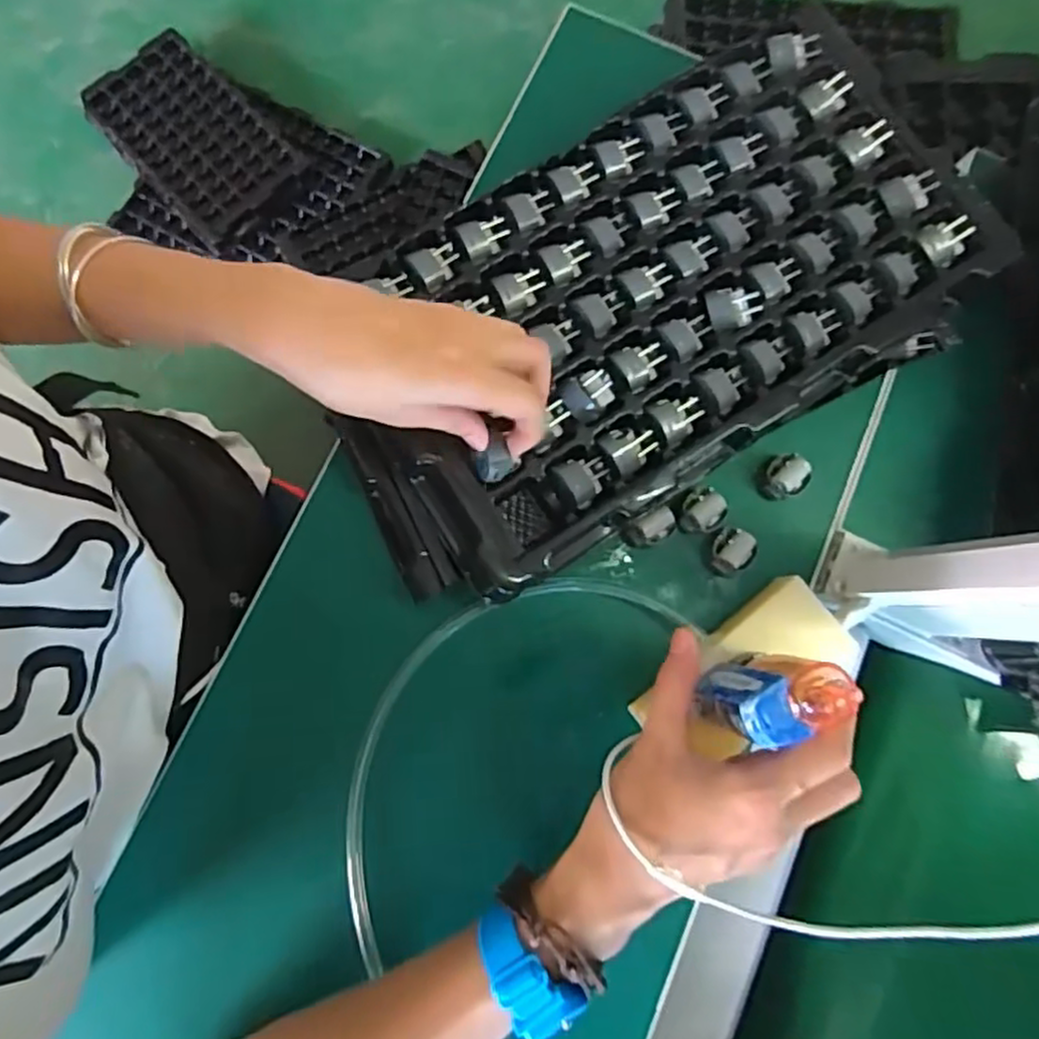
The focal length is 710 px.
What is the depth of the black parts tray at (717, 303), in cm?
41.3
